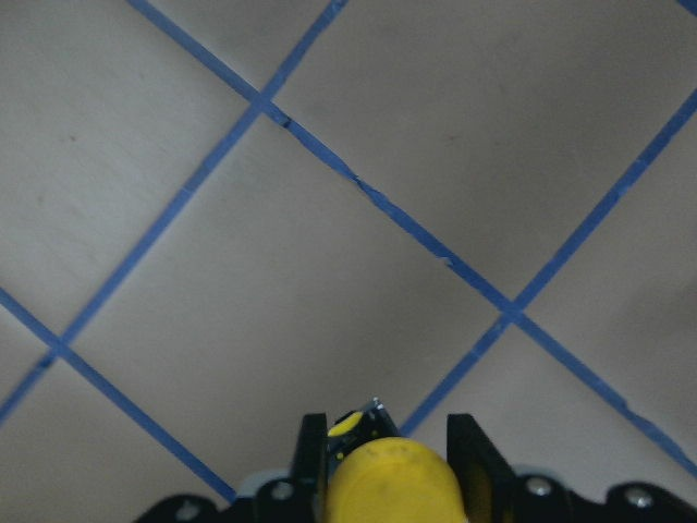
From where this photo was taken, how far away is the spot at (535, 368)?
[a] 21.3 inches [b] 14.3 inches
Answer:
b
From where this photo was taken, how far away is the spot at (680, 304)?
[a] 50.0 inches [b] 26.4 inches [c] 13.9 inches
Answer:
c
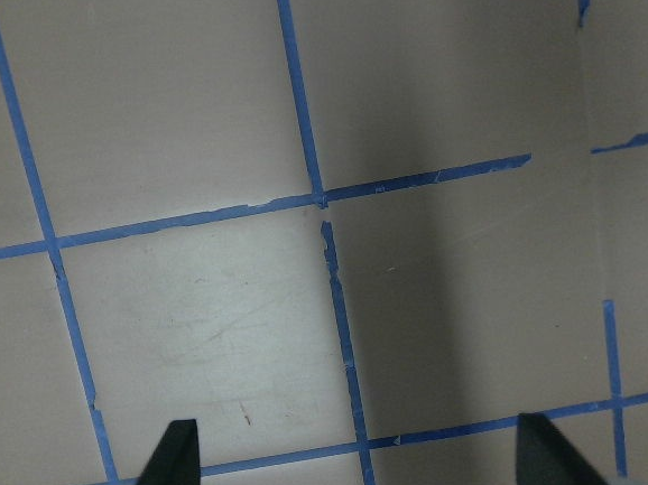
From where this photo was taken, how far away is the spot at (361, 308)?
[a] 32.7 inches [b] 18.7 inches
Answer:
b
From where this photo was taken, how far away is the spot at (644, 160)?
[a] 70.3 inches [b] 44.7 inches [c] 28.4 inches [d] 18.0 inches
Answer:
d
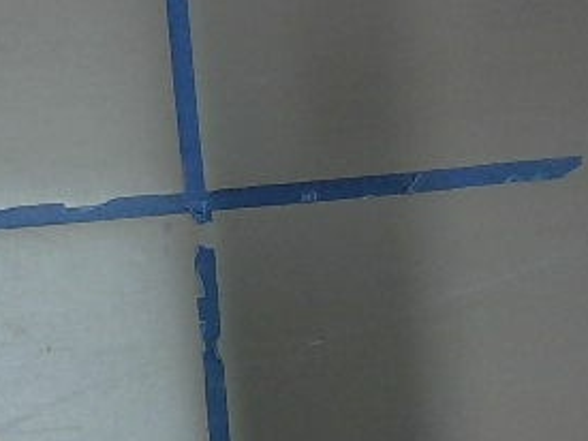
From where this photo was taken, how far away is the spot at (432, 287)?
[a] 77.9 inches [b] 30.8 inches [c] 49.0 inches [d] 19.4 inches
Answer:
d
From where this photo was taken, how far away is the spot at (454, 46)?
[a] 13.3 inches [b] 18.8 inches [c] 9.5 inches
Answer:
b
